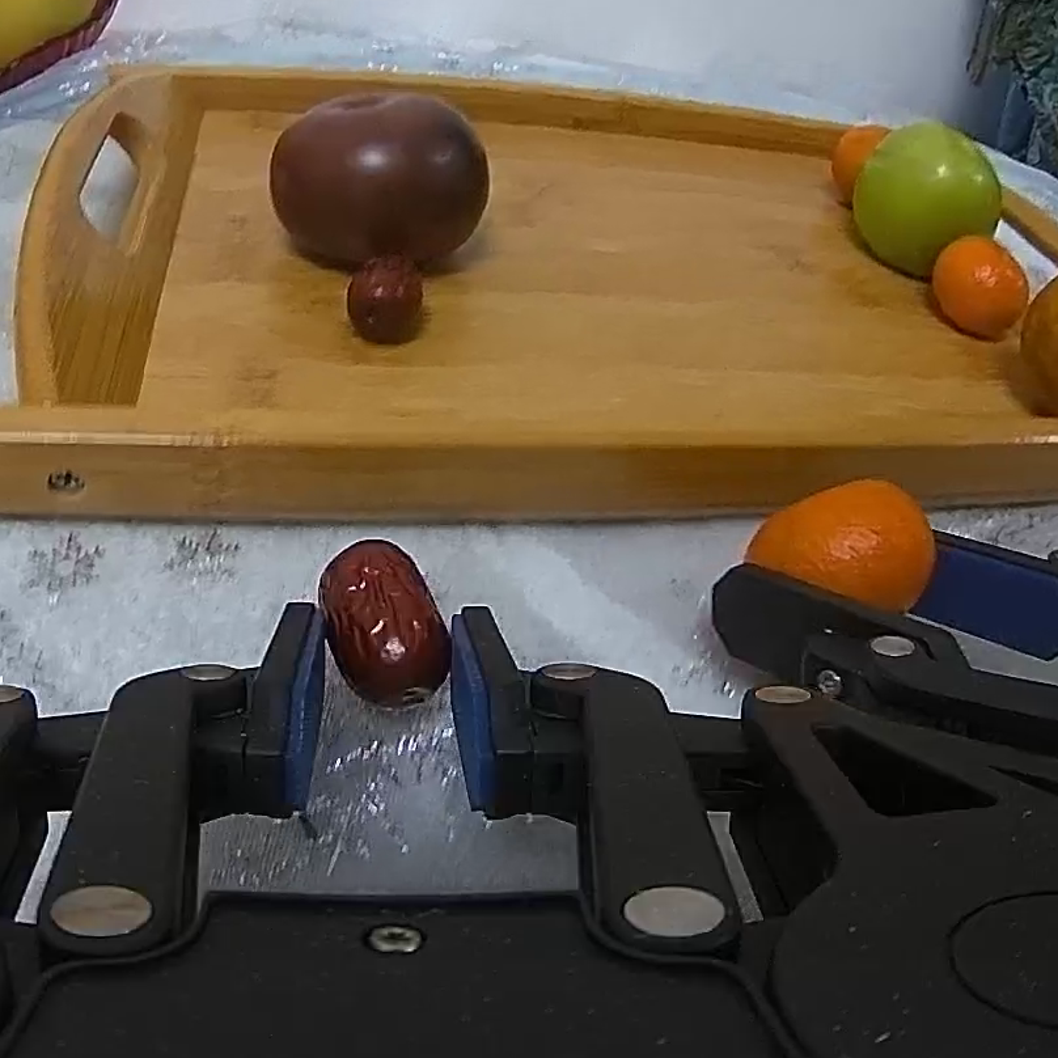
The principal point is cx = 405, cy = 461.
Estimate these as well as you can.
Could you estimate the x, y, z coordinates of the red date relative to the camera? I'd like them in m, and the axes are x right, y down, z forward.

(-0.001, -0.023, 0.252)

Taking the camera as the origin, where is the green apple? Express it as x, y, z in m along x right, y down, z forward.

(0.194, -0.069, 0.312)

